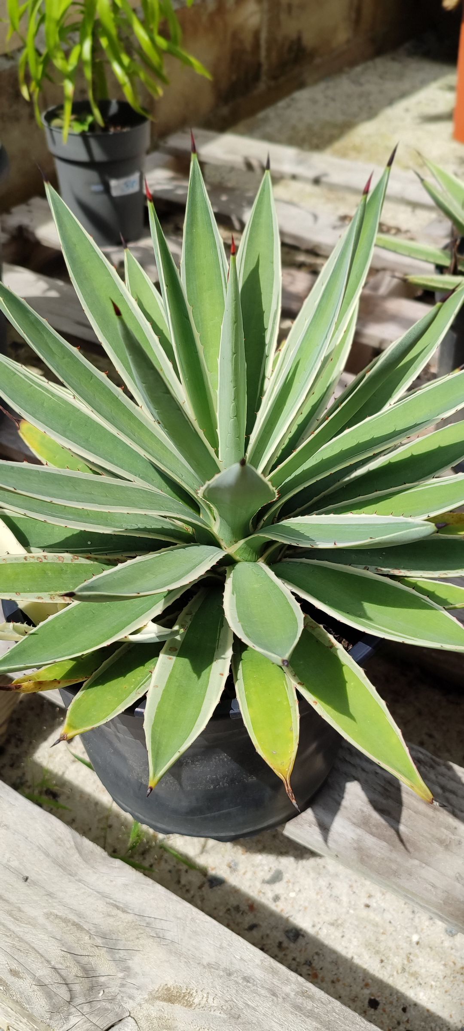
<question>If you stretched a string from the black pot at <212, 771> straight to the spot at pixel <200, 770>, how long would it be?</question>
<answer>1.2 cm</answer>
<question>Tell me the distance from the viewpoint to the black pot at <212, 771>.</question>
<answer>117.0 cm</answer>
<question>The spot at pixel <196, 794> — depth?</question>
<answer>118.8 cm</answer>
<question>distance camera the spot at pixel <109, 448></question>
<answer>116.8 cm</answer>
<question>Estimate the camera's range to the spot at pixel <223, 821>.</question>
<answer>121.6 cm</answer>
